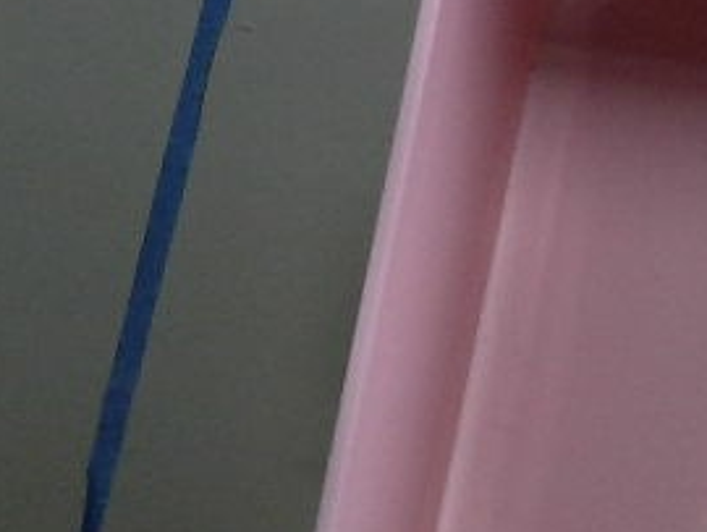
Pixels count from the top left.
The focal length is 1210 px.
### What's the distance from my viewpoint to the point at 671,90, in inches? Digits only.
14.3

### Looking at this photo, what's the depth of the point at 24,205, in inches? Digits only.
17.0

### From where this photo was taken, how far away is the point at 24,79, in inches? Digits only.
17.0

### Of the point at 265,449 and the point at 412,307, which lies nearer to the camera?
point at 412,307

